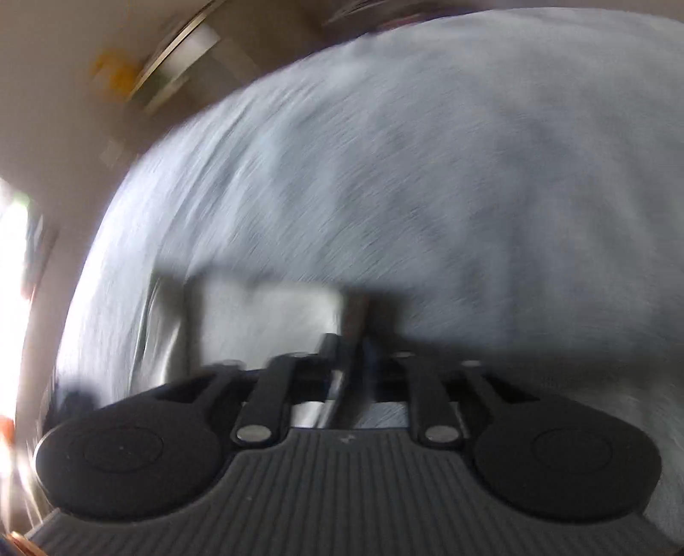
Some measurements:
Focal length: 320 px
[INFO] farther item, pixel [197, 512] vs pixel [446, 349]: pixel [446, 349]
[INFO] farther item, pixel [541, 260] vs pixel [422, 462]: pixel [541, 260]
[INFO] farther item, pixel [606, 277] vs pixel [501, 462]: pixel [606, 277]
